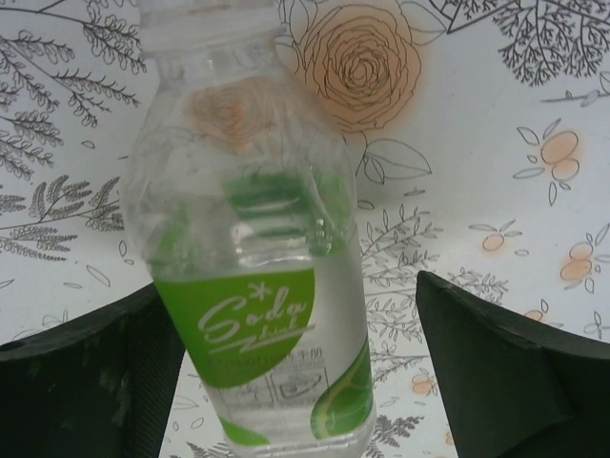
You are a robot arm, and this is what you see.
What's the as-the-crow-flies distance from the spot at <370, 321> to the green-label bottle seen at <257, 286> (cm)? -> Around 10.1 centimeters, point to point.
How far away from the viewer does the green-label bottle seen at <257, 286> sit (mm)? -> About 87 millimeters from the camera.
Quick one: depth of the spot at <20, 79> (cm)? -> It's about 11.7 centimeters away.
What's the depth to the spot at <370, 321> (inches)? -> It's 6.8 inches away.
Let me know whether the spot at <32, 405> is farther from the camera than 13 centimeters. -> no
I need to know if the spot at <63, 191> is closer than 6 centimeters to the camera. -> no
